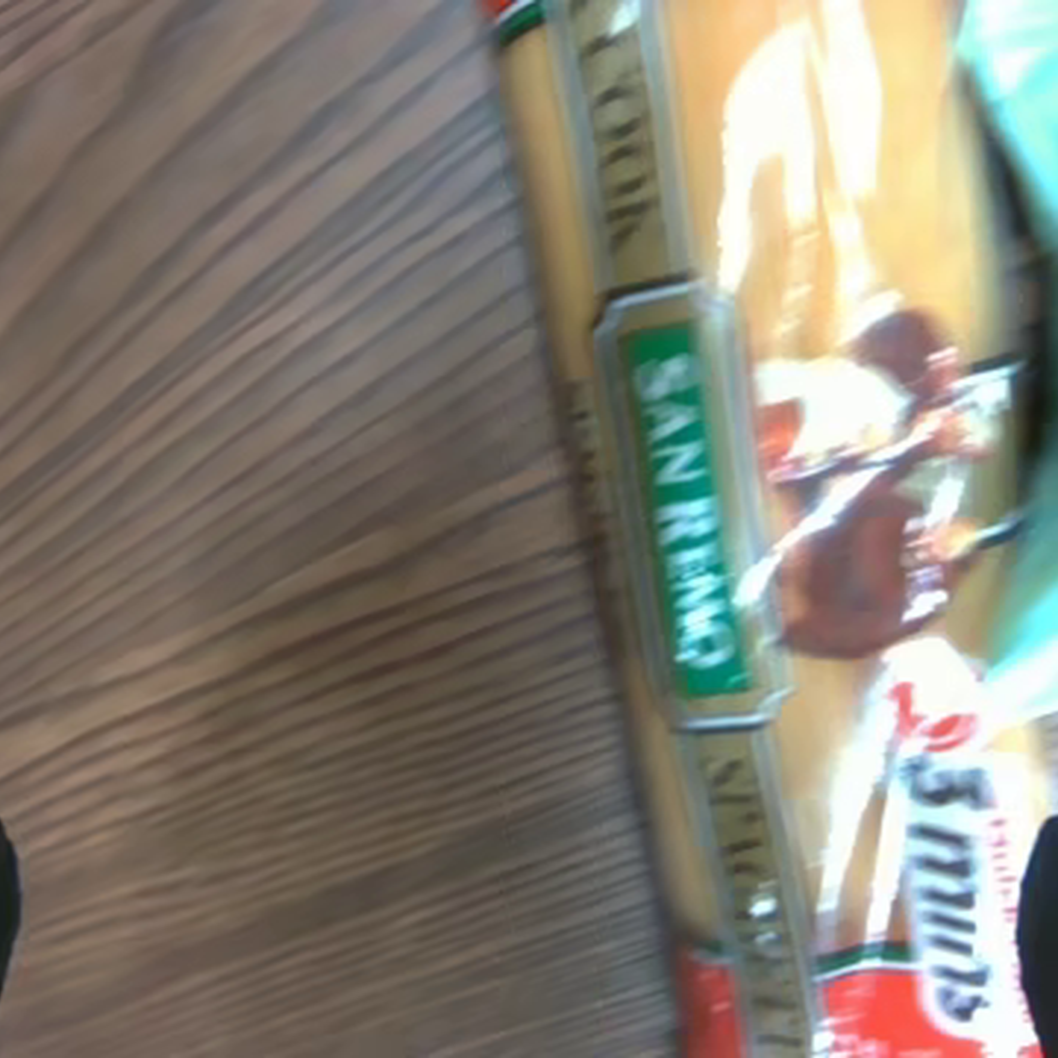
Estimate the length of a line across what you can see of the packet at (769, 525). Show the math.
True size: about 7.2 cm
Edge pixels: (601, 557), (1008, 480)
Size in the image = sqrt((1008 - 601)^2 + (557 - 480)^2) = 414 px
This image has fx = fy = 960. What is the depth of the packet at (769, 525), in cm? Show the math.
Distance = focal length * true size / size in the image = 960 * 7.2 / 414 = 16.7 cm
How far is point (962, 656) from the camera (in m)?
0.163
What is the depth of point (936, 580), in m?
0.163
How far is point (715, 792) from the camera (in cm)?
18.0
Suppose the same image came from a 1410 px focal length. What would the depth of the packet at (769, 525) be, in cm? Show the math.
Distance = focal length * true size / size in the image = 1410 * 7.2 / 414 = 24.5 cm
